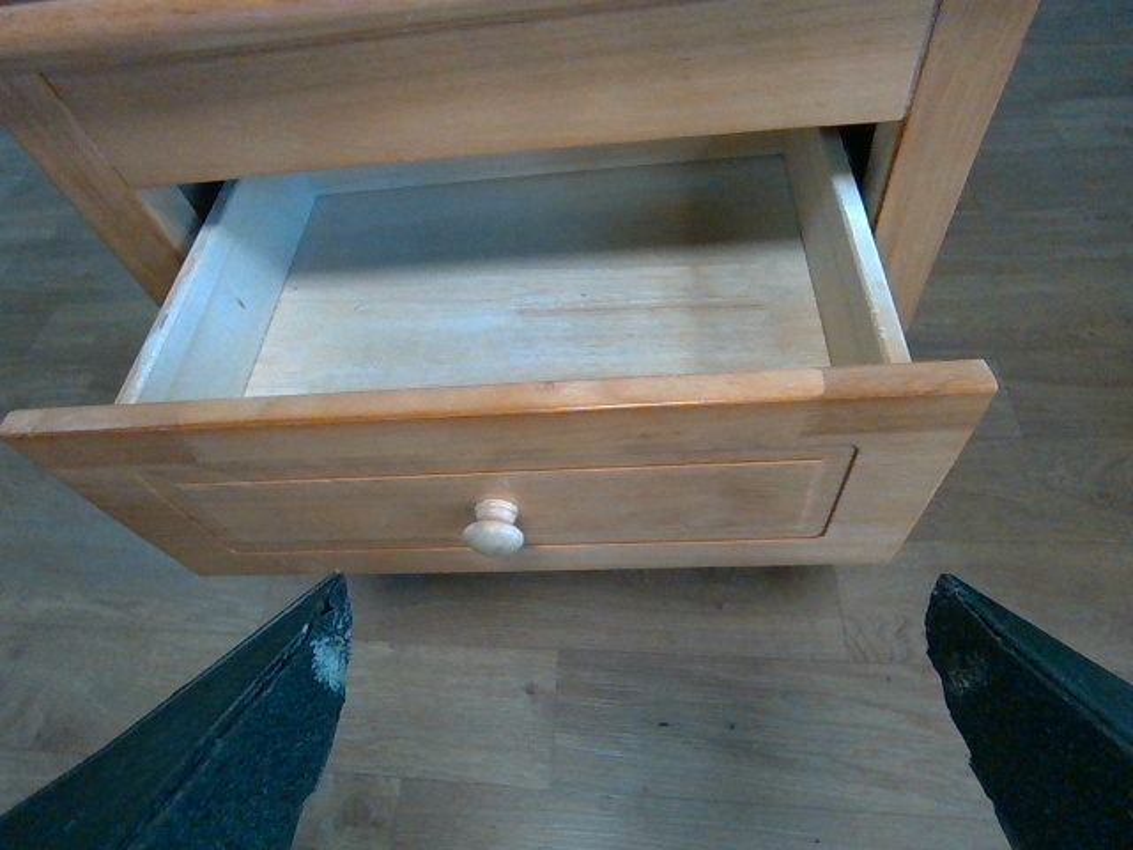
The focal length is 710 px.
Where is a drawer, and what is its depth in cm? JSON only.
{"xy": [533, 445], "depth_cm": 26.3}
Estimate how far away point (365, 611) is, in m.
0.652
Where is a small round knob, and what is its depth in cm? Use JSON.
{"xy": [493, 525], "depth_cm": 29.9}
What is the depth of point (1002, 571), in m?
0.598
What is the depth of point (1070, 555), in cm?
59.7
